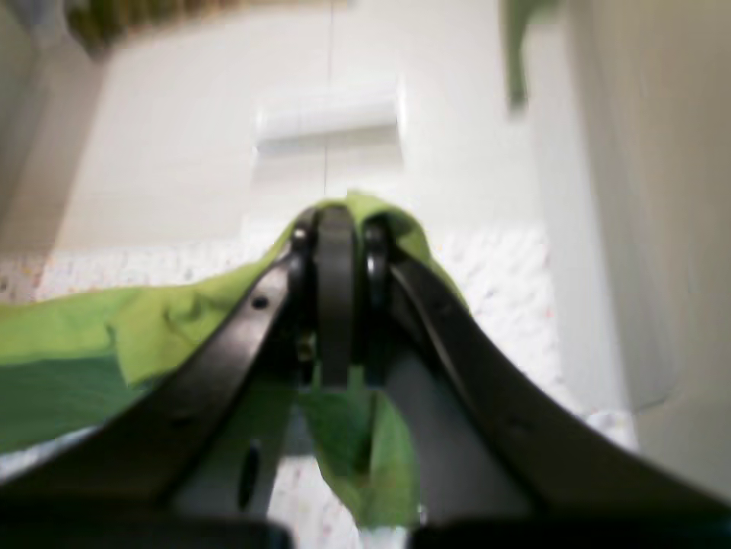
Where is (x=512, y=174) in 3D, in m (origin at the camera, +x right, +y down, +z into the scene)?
(0.192, -0.131, 0.556)

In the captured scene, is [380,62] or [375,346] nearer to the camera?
[375,346]

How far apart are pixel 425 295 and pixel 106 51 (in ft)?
3.252

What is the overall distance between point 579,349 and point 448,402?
45.2cm

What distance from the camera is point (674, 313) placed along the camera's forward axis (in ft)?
1.359

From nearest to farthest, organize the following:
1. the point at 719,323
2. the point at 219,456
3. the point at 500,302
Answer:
the point at 219,456 < the point at 719,323 < the point at 500,302

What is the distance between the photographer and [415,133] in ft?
1.991

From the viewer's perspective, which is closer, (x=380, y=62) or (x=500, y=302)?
(x=500, y=302)

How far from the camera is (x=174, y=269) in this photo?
568mm

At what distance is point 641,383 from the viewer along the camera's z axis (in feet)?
1.417

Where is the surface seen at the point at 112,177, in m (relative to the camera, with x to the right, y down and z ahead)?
(-0.410, -0.157, 0.657)

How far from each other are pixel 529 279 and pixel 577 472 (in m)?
0.476

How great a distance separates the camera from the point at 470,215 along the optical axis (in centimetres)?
54.0

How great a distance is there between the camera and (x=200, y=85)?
0.717 metres

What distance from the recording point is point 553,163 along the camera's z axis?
21.80 inches

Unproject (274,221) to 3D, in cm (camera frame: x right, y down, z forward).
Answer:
(-12.8, -7.4, 57.8)

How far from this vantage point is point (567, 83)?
1.987 ft

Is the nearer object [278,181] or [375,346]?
[375,346]

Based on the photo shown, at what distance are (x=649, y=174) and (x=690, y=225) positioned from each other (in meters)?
0.092

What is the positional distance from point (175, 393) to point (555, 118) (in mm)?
640

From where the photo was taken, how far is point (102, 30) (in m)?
0.790

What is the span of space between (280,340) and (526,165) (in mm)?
552

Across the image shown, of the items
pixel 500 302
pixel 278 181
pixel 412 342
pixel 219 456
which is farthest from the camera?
pixel 278 181
